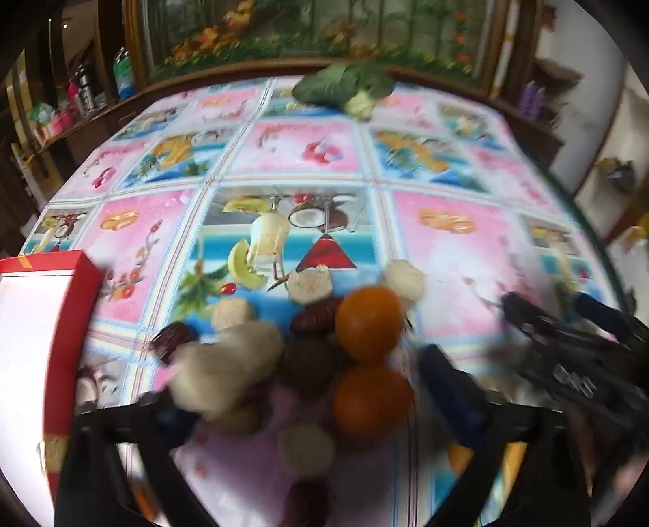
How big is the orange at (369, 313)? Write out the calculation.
Real size ≈ 3.3 cm
Edges: (367, 362), (371, 286)
Size in pixels = √((371 - 367)² + (362 - 286)²) = 76 px
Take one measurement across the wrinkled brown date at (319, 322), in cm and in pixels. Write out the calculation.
Real size ≈ 1.6 cm
Edges: (312, 304), (324, 335)
Size in pixels = √((324 - 312)² + (335 - 304)²) = 33 px
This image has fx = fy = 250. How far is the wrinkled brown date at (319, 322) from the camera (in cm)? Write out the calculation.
Distance from the camera = focal length × real size / size in pixels = 250 × 1.6 / 33 = 12.1 cm
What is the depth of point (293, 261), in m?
0.152
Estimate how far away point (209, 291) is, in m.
0.135
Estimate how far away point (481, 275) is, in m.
0.159
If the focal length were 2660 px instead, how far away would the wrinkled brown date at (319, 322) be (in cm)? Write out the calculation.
Distance from the camera = focal length × real size / size in pixels = 2660 × 1.6 / 33 = 129.0 cm
